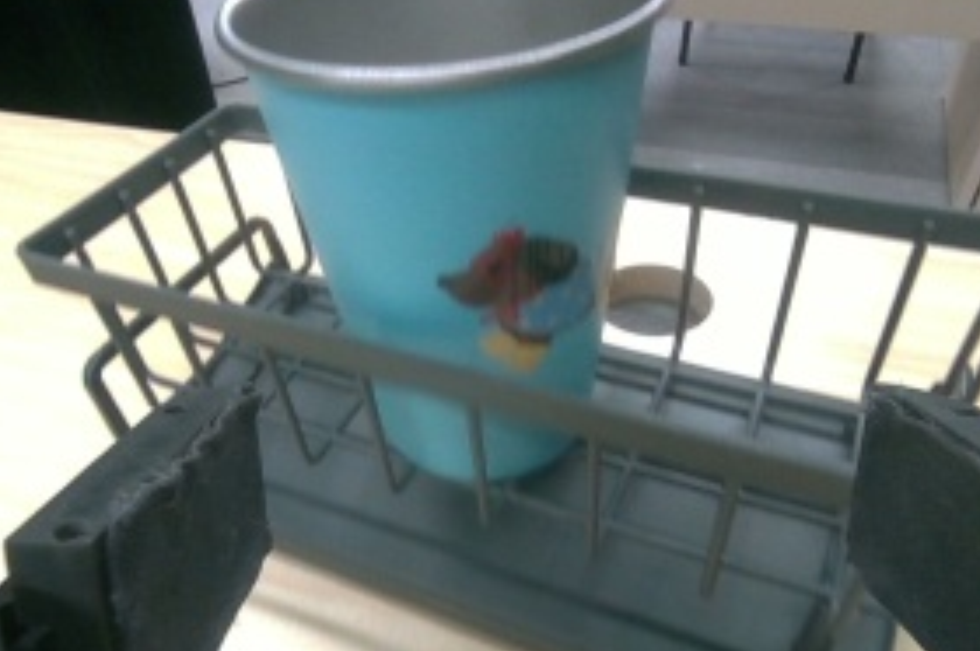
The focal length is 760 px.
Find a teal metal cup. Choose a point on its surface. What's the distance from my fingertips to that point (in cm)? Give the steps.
Where the fingertips would meet: at (545, 415), depth ≈ 11.2 cm
Teal metal cup: at (344, 26), depth ≈ 17.9 cm
Forward = object depth - fingertip depth = 17.9 - 11.2 = 6.7 cm
Right of the fingertips ≈ -4.2 cm
Down from the fingertips ≈ -8.8 cm
Straight-line distance = sqrt(forward^2 + right^2 + down^2) = sqrt(6.7^2 + (-4.2)^2 + (-8.8)^2) = 11.8 cm
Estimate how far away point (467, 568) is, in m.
0.218
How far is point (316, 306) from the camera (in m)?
0.273
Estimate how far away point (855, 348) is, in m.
0.294
